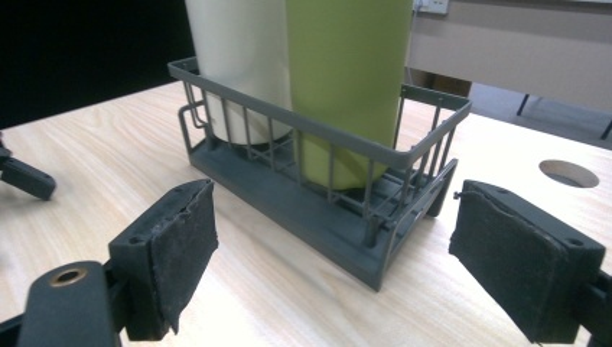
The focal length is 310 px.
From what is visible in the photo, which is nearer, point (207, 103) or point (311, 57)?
point (311, 57)

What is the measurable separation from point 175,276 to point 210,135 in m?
0.253

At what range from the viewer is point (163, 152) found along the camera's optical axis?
348mm

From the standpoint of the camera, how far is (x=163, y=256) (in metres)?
0.068

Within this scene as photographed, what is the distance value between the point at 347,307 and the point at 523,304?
0.453ft

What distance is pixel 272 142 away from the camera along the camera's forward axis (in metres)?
0.225

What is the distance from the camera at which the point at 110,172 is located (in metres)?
0.319

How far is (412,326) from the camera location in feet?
0.615

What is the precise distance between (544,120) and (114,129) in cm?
239.5

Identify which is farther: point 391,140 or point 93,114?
point 93,114

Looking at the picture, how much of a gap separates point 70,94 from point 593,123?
2636 millimetres

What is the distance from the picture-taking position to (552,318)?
67mm

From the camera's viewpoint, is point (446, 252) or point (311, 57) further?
point (446, 252)

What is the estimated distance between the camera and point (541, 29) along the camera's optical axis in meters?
1.296

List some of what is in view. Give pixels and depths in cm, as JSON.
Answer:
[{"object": "basket", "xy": [347, 142], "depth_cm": 16.8}]

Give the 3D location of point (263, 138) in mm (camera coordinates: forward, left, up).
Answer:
(264, 35, 30)

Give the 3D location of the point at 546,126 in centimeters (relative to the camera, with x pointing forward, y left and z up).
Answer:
(191.6, -148.2, 28.7)

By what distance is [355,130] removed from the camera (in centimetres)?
18.3
